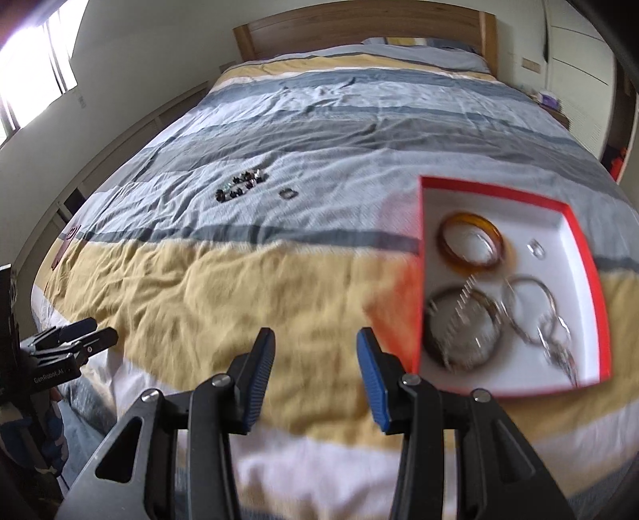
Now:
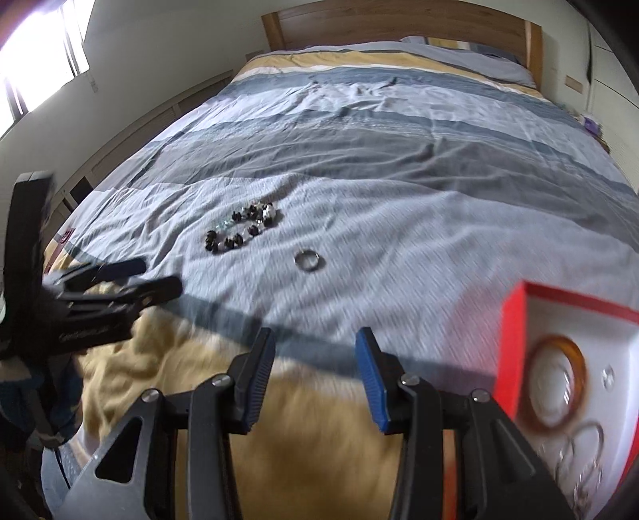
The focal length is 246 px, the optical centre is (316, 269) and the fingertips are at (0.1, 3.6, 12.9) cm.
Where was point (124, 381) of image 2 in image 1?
[154, 290]
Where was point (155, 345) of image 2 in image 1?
[181, 261]
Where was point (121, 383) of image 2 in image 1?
[151, 292]
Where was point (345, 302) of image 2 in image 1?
[312, 210]
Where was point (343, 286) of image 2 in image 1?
[310, 202]
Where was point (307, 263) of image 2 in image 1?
[287, 195]
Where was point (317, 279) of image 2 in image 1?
[294, 201]
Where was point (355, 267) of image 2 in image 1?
[317, 193]
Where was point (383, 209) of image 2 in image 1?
[335, 164]
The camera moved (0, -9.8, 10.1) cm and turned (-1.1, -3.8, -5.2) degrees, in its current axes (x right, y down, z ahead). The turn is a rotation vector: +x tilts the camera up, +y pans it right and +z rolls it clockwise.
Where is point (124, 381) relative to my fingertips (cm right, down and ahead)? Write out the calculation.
Same point in image 1: (154, 290)
Lens distortion: too large to triangulate
Depth by eye ≈ 15.4 cm
Right of the camera ≈ -17.3 cm
Down from the camera ≈ 10.1 cm
From the fingertips = (right, down, depth) − fingertips = (-17.3, 10.1, 15.4) − (0.1, 3.6, 12.9) = (-17.4, 6.5, 2.5) cm
Between the fingers? no
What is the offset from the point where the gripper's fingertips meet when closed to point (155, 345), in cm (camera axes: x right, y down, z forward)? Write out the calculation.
Same point in image 1: (181, 261)
Lens distortion: too large to triangulate
Depth by eye ≈ 18.3 cm
Right of the camera ≈ -14.8 cm
Down from the camera ≈ 6.9 cm
From the fingertips = (right, down, depth) − fingertips = (-14.8, 6.9, 18.3) − (0.1, 3.6, 12.9) = (-14.9, 3.3, 5.4) cm
Between the fingers? no
